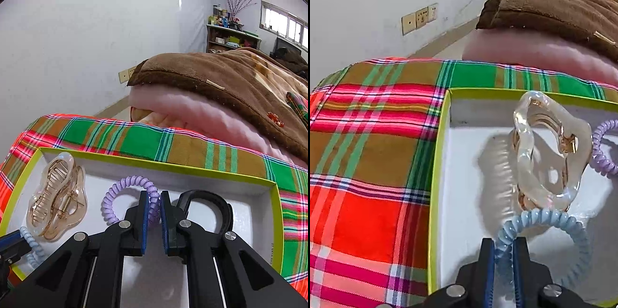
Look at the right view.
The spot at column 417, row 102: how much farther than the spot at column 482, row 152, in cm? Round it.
3

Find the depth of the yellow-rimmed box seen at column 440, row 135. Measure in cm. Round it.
15

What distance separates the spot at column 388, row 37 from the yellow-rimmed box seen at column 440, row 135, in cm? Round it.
94

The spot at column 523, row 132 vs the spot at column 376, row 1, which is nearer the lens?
spot at column 523, row 132

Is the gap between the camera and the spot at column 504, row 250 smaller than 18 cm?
Yes

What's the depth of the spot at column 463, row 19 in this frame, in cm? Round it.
128

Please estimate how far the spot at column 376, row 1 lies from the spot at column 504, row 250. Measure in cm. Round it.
96

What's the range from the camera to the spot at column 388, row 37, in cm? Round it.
89

